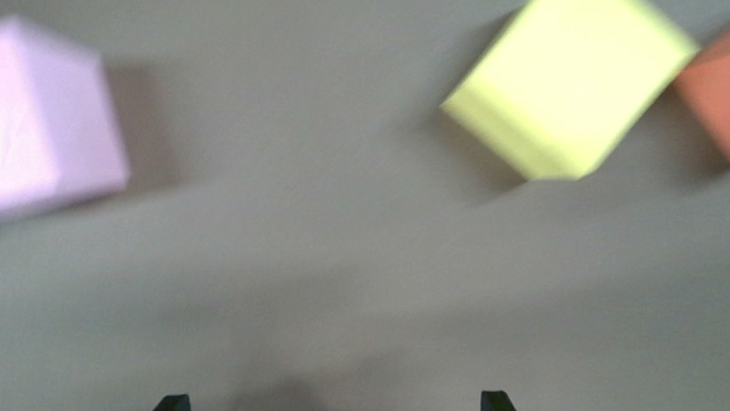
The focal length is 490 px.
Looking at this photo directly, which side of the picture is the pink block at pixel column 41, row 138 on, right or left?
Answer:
Left.
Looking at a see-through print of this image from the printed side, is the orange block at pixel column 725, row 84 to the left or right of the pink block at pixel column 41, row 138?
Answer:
Right.
